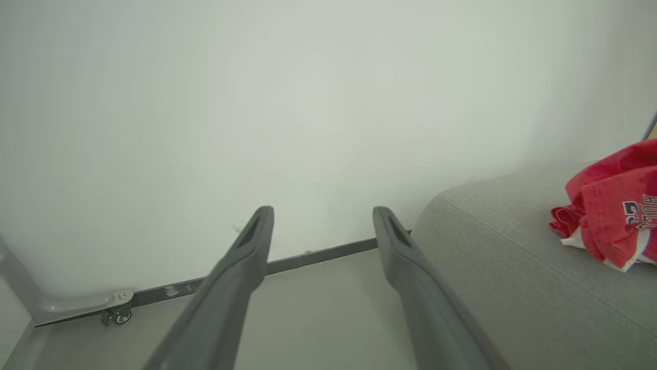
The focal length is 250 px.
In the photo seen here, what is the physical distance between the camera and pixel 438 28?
633 mm

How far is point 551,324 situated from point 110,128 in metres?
0.83

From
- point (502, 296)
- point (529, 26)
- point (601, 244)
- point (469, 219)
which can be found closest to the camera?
point (601, 244)

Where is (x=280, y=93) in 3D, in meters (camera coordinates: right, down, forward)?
(-0.109, -0.190, 0.572)

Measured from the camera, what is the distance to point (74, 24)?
0.40 meters

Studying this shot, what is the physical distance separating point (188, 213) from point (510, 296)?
0.68m

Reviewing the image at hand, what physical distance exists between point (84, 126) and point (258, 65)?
1.179ft

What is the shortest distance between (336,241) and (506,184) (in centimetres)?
50.0

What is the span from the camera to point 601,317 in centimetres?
30.2

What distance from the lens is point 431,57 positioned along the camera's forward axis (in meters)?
0.66

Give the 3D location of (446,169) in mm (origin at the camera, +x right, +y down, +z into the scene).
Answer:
(412, -28, 875)

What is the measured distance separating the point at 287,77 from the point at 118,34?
0.32 meters

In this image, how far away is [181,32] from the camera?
462mm

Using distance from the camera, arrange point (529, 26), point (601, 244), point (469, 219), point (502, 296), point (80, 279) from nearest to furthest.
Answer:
point (601, 244) → point (502, 296) → point (469, 219) → point (80, 279) → point (529, 26)

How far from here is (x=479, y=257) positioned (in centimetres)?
45.4

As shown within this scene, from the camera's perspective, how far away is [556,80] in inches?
34.29

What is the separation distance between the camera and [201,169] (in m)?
0.58

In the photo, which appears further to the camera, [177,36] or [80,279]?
[80,279]

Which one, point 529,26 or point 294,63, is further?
point 529,26

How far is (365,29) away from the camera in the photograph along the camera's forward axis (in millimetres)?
575

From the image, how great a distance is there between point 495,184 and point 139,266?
2.904ft

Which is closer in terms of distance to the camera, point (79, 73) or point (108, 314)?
point (79, 73)

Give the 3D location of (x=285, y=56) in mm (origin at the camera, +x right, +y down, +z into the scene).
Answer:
(-94, -261, 542)
